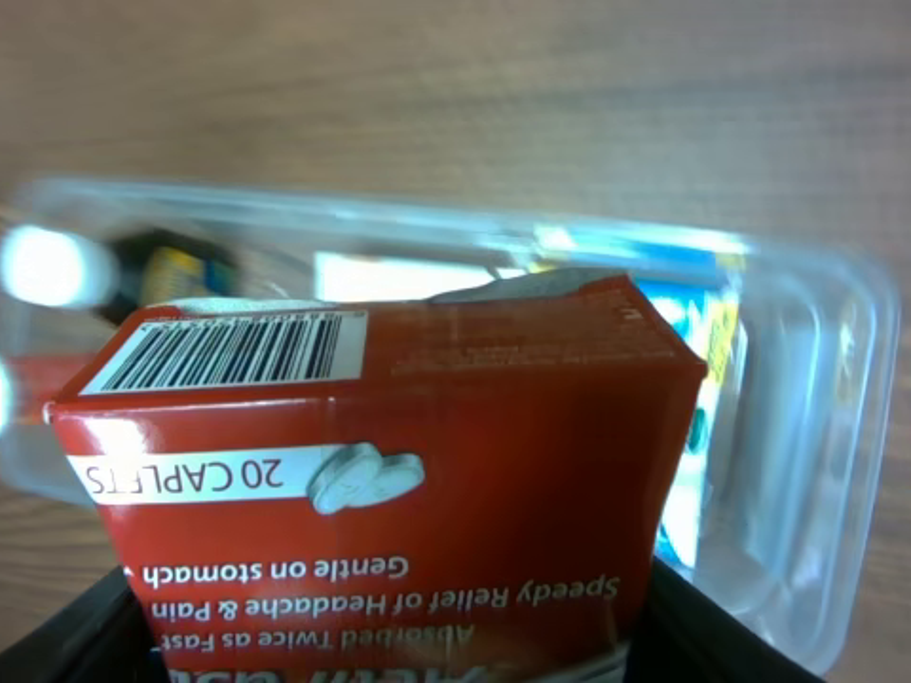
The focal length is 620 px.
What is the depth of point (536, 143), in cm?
29.9
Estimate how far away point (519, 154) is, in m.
0.301
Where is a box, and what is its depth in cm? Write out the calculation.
Location: (378, 471)
Edges: (99, 510), (671, 474)
Span in the image = sqrt((671 - 99)^2 + (510 - 474)^2) = 573 px
Actual span ≈ 5.8 cm
Distance from the camera = focal length * actual span / span in the image = 620 * 5.8 / 573 = 6.3 cm
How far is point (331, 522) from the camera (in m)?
0.063
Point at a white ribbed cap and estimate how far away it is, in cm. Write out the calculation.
Location: (57, 268)
Edges: (49, 306), (63, 232)
Span in the image = sqrt((63 - 49)^2 + (306 - 232)^2) = 75 px
Actual span ≈ 2.9 cm
Distance from the camera = focal length * actual span / span in the image = 620 * 2.9 / 75 = 24.0 cm
